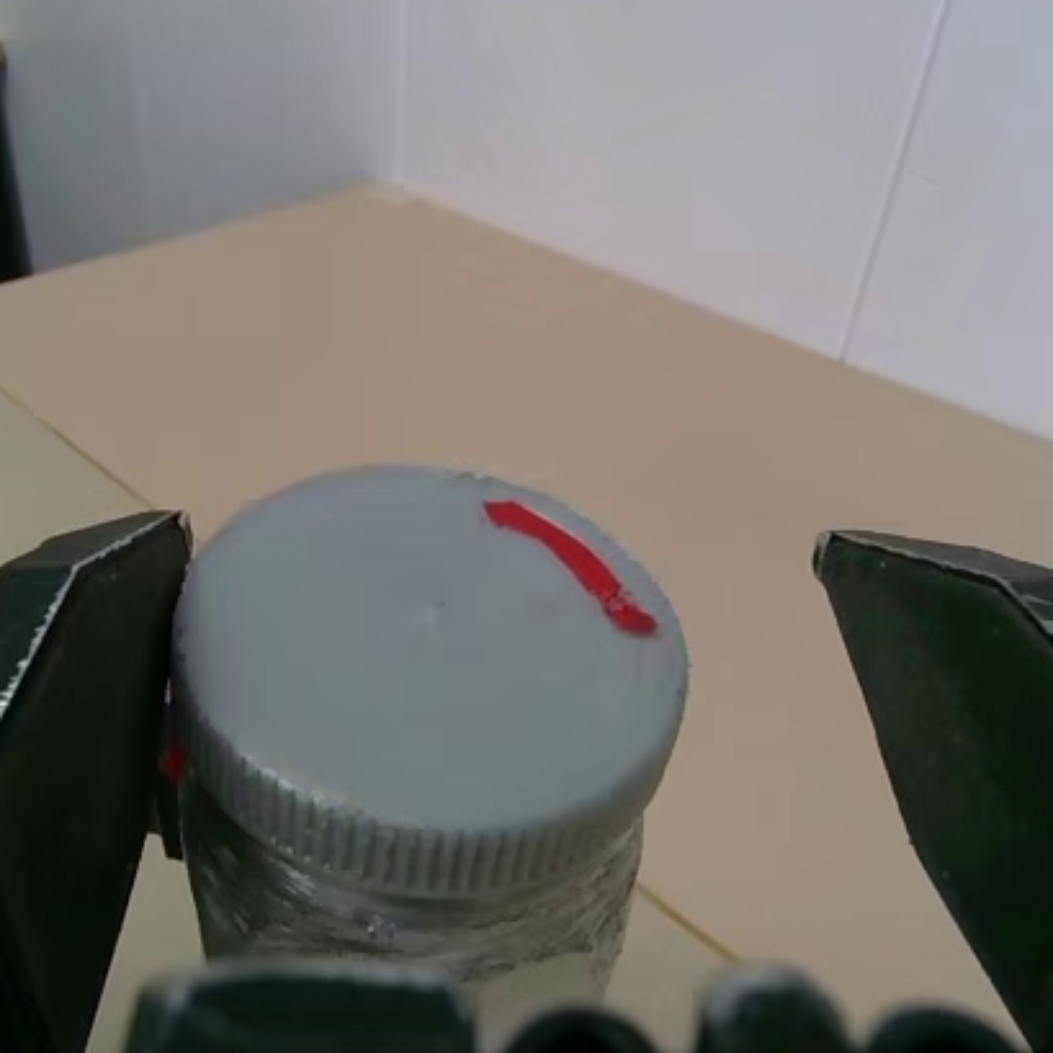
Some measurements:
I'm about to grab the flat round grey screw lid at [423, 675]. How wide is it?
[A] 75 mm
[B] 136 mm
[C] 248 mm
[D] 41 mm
D

